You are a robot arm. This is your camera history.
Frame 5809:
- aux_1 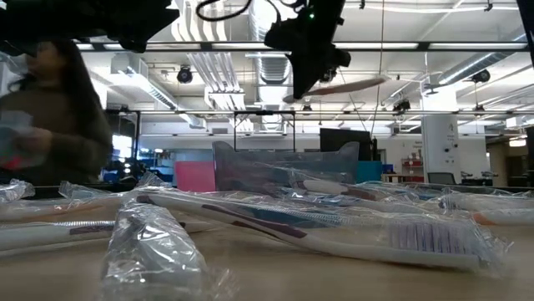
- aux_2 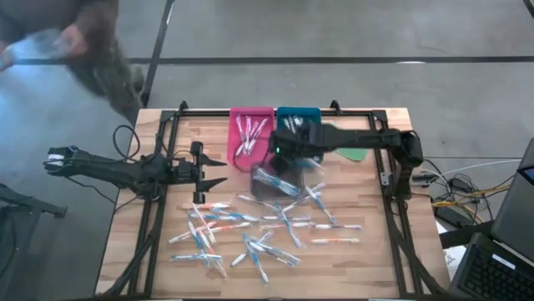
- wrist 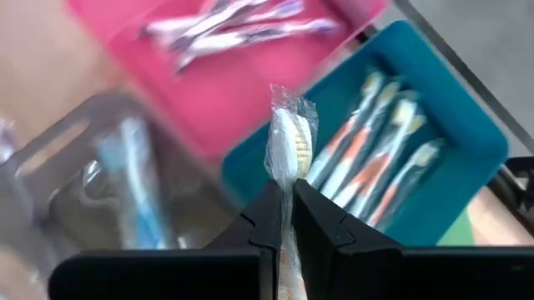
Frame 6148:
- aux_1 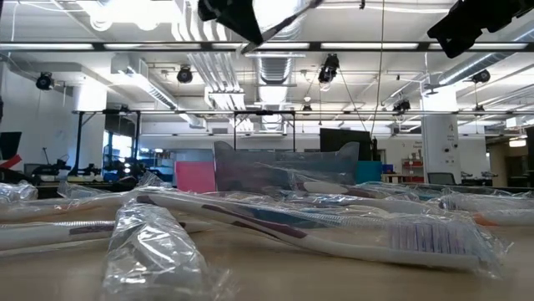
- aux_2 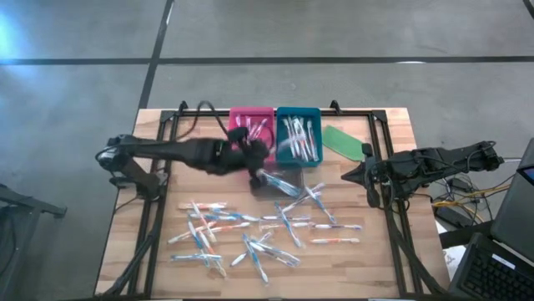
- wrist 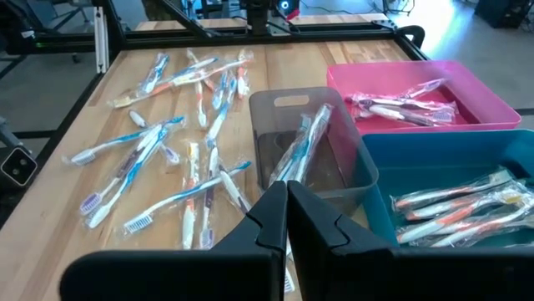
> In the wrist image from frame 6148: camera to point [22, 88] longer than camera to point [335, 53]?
yep
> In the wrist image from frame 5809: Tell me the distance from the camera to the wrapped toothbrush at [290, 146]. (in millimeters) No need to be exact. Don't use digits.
one hundred twenty millimetres
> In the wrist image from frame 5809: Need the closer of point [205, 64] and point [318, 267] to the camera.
point [318, 267]
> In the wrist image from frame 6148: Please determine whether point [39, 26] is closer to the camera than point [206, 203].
nope
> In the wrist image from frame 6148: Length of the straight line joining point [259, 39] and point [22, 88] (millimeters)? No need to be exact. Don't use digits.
two thousand four hundred forty-three millimetres
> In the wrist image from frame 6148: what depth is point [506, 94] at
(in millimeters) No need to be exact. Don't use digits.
one thousand nine hundred forty-five millimetres
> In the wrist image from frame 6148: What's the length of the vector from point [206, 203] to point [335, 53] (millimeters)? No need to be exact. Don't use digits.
four hundred ninety-six millimetres
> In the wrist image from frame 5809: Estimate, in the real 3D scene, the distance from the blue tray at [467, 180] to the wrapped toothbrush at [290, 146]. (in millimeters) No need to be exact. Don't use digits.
two hundred fifty-nine millimetres
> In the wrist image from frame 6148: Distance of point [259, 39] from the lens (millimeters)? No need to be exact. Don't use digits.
seven hundred one millimetres
